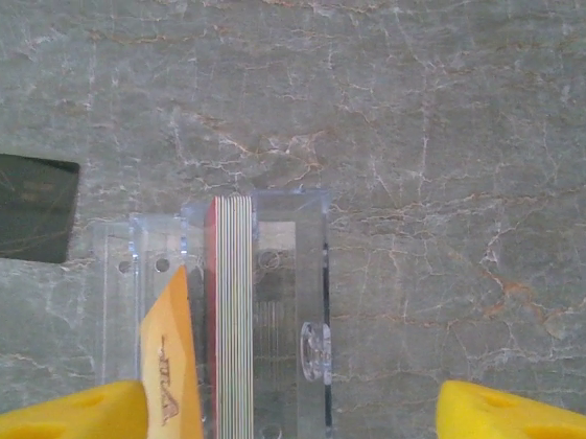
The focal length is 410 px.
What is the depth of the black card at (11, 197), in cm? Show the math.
Actual size: about 5.3 cm
Edge pixels: (5, 256), (16, 156)
Size in pixels = sqrt((16 - 5)^2 + (256 - 156)^2) = 101 px
Depth = focal length * actual size / size in pixels = 410 * 5.3 / 101 = 21.5 cm
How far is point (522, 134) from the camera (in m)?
0.233
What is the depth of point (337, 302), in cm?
21.8
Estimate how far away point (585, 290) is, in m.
0.228
